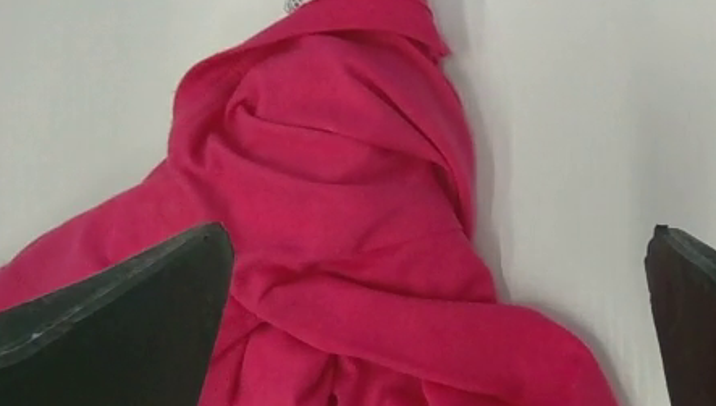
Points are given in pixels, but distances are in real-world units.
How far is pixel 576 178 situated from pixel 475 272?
2.50 inches

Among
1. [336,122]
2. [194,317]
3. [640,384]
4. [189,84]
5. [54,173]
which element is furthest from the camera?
[54,173]

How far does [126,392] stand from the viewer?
113 mm

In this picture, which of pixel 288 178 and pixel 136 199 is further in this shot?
pixel 136 199

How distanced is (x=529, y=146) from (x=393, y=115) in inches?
2.63

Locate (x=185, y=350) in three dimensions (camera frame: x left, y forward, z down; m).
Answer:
(0.031, 0.134, 0.027)

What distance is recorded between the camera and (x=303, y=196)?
31.9 cm

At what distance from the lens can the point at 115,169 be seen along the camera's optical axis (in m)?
0.436

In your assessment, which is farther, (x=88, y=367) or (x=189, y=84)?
(x=189, y=84)

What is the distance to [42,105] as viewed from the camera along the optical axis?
0.474 meters

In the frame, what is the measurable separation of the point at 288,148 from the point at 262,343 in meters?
0.090

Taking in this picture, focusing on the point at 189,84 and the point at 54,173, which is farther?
the point at 54,173

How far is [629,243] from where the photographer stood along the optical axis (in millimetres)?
295

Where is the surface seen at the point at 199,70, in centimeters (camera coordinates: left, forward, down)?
(8.0, 36.6, -6.8)

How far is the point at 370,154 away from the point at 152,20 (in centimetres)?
20.7

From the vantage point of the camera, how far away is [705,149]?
286mm

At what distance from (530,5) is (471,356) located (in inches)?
6.77

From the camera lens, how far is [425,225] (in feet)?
1.013

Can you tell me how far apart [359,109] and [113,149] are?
0.628 ft

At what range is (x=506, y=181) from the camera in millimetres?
325

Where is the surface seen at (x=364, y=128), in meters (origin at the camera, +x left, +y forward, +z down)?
(-0.004, 0.315, -0.034)

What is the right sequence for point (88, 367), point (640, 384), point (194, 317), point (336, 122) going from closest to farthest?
point (88, 367) → point (194, 317) → point (640, 384) → point (336, 122)

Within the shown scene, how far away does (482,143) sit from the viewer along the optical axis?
1.093 feet
